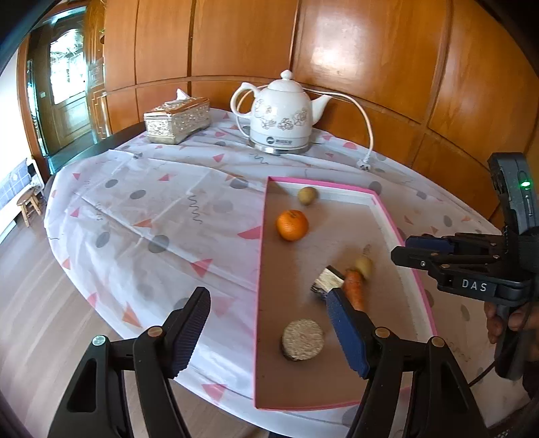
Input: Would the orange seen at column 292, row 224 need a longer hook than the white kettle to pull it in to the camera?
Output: no
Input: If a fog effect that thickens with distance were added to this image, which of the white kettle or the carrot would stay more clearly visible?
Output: the carrot
